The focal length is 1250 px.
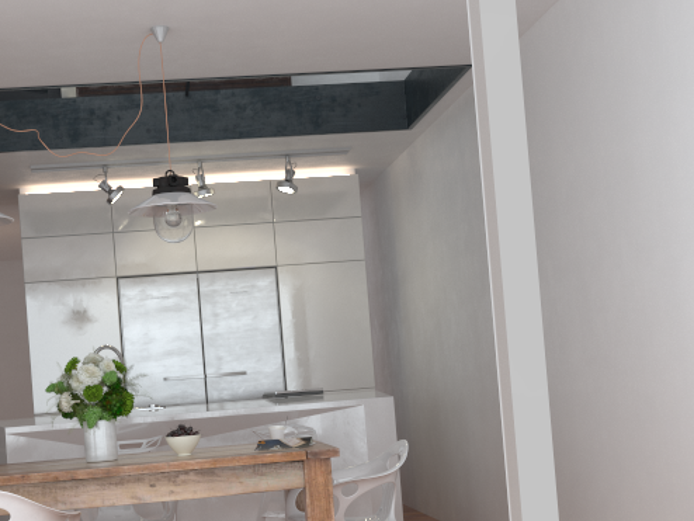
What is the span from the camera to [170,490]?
4603 mm

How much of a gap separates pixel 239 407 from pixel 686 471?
3082 millimetres

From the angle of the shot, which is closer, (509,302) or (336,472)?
(509,302)

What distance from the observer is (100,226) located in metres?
8.67

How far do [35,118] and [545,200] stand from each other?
3.35m

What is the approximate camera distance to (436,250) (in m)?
7.85

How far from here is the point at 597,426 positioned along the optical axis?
516 centimetres

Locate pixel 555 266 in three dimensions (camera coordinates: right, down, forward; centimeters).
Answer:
(92, 3, 558)

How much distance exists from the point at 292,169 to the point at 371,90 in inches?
31.5

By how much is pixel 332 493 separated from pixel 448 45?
7.62ft

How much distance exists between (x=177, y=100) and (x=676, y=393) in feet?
13.7

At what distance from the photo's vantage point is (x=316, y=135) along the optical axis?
25.6ft

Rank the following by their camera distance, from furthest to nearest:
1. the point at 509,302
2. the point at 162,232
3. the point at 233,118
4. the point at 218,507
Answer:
1. the point at 233,118
2. the point at 218,507
3. the point at 162,232
4. the point at 509,302

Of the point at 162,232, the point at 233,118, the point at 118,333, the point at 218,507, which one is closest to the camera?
the point at 162,232

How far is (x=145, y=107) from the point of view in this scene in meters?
7.58

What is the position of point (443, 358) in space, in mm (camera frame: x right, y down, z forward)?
(603, 619, 7831)

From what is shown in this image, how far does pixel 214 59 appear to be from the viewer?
5.80m

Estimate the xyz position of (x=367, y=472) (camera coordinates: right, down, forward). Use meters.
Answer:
(0.09, 0.93, 5.43)

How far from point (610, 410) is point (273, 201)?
4.30 meters

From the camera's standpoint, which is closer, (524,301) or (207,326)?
(524,301)

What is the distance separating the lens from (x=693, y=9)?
13.5ft

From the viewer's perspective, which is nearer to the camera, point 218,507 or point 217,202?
point 218,507

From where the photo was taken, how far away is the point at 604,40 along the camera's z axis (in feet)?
16.0
